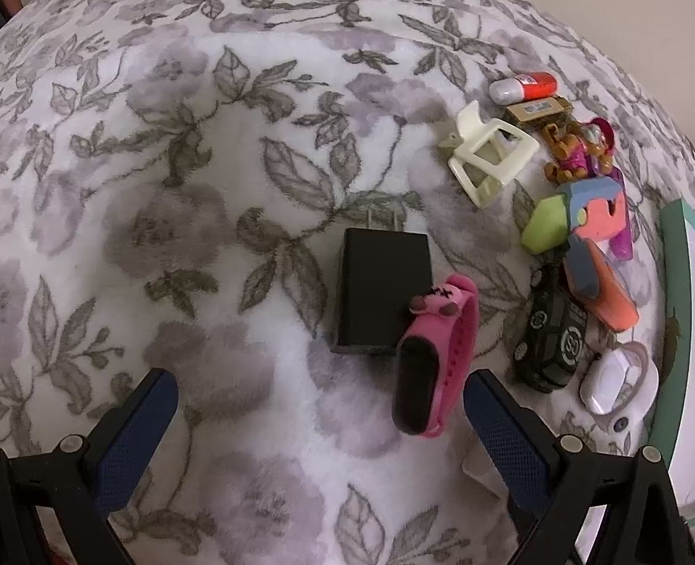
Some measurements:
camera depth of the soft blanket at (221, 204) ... 162 millimeters
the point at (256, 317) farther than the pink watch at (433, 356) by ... 38 millimeters
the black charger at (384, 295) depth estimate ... 134 millimeters
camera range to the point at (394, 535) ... 134 millimeters
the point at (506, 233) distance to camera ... 180 millimeters
